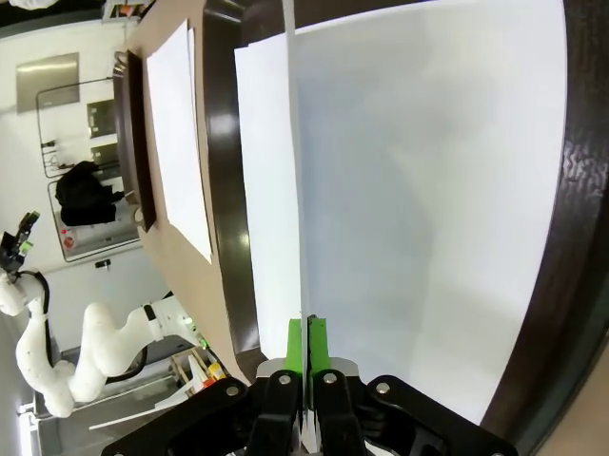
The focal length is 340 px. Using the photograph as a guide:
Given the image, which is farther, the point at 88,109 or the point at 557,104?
the point at 88,109

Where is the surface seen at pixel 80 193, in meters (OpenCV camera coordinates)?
(-2.654, -0.532, 3.380)

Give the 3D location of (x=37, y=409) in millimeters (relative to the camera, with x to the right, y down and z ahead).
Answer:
(-3281, 2086, 2834)

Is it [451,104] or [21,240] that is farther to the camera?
[21,240]

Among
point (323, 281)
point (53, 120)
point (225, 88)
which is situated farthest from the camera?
point (53, 120)

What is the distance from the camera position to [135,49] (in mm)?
587

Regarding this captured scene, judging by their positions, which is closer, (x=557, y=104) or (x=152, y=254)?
(x=557, y=104)

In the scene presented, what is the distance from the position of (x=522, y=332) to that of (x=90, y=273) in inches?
193.93

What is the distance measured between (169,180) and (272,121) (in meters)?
0.356

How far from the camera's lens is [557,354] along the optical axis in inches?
4.17

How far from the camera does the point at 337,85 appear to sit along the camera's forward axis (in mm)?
173

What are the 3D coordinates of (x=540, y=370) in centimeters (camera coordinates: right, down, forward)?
(9.8, 5.6, 11.4)

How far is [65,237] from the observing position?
3.680 metres

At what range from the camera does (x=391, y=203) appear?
0.167 metres

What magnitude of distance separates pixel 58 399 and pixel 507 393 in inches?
47.84

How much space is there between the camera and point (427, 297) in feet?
0.530

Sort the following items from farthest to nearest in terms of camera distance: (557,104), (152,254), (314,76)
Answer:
1. (152,254)
2. (314,76)
3. (557,104)

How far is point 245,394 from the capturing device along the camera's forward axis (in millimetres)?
95

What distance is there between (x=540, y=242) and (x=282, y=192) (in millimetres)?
174

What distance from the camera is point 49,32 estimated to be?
266.0cm

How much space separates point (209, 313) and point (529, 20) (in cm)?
52.8

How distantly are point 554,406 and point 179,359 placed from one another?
389.9 cm

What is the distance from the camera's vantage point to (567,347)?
0.101 m
